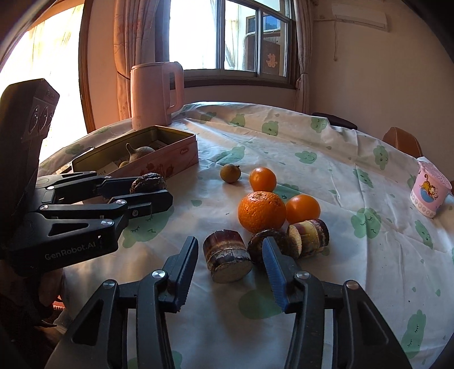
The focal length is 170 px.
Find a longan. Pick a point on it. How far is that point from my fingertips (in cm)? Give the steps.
Where the fingertips would meet: pixel (230, 243), depth: about 12.9 cm
Longan: pixel (230, 173), depth: about 22.9 cm
Ahead = object depth - fingertip depth = 22.9 - 12.9 = 10.0 cm
Right of the fingertips: about 0.1 cm
Down from the fingertips: about -6.5 cm
Distance = sqrt(ahead^2 + right^2 + down^2) = sqrt(10.0^2 + 0.1^2 + (-6.5)^2) = 11.9 cm
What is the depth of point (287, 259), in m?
0.09
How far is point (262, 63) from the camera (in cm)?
150.7
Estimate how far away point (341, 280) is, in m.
0.12
